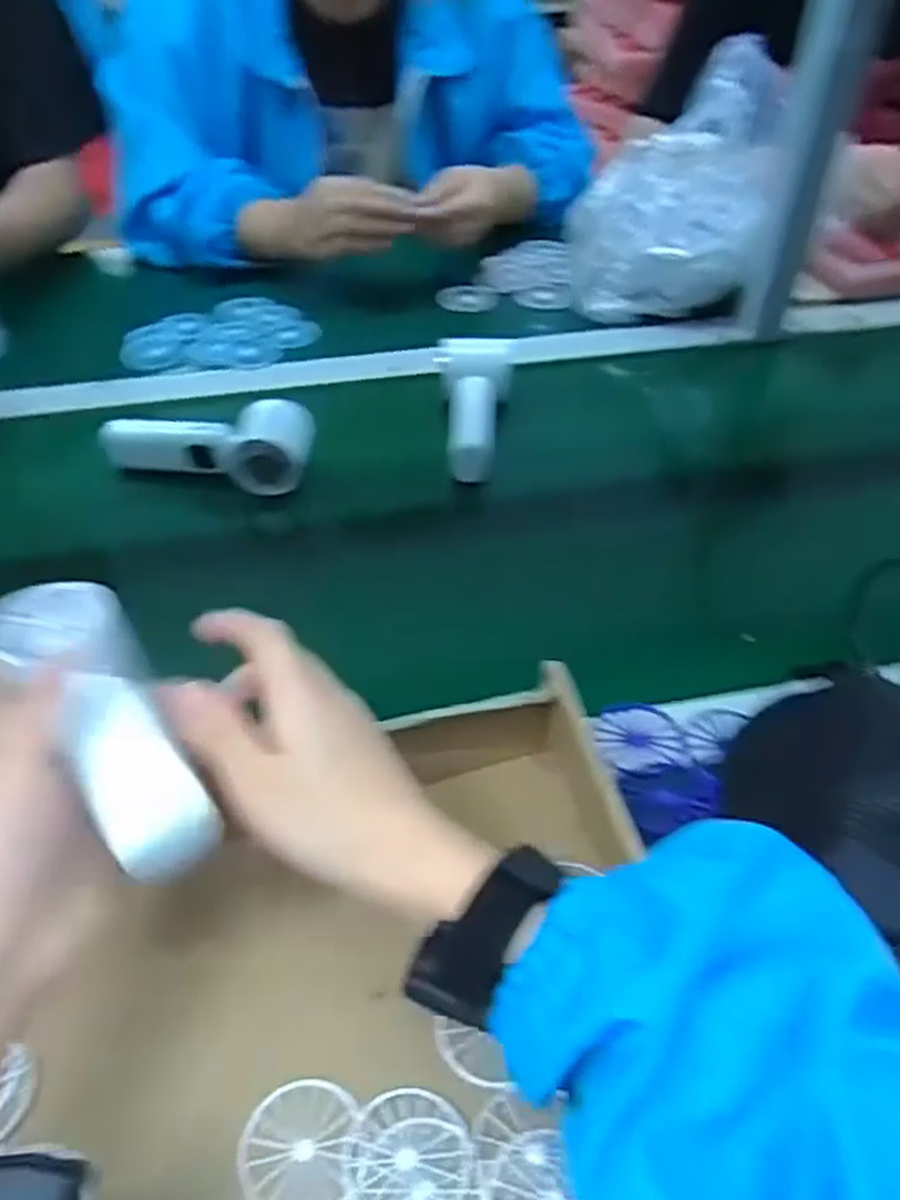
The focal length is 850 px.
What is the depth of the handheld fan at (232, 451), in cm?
68.2
